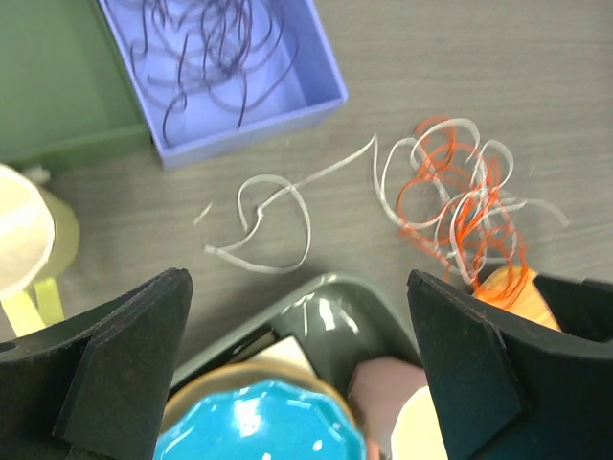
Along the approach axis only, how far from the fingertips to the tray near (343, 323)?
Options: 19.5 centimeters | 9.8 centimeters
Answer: 9.8 centimeters
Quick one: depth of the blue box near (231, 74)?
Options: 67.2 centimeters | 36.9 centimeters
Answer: 36.9 centimeters
